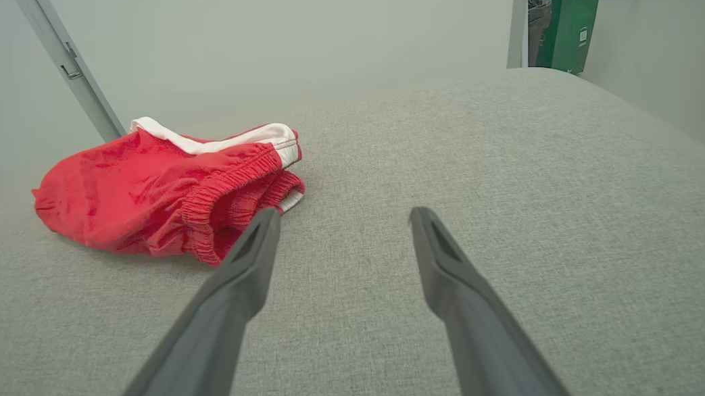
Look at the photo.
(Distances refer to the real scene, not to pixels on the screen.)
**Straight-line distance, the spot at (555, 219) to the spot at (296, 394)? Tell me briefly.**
Approximately 7.5 inches.

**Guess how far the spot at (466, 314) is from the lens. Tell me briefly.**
About 2.9 inches from the camera.

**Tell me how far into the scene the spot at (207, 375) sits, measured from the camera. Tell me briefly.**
2.4 inches, roughly.

